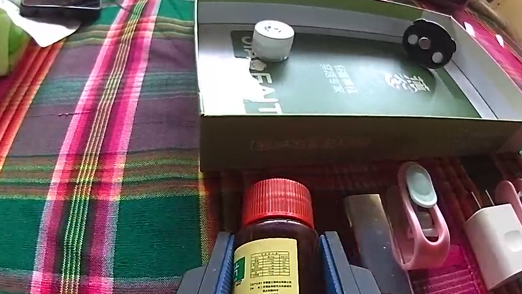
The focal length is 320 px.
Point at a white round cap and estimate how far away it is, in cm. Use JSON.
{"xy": [273, 40], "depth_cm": 20.1}
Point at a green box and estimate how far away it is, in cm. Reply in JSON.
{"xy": [360, 127], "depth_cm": 14.2}
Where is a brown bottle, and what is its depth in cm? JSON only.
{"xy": [276, 258], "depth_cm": 9.6}
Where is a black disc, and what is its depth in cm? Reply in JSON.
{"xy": [429, 43], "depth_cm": 23.7}
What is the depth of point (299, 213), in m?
0.111
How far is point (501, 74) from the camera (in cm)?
21.8
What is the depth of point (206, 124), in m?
0.124
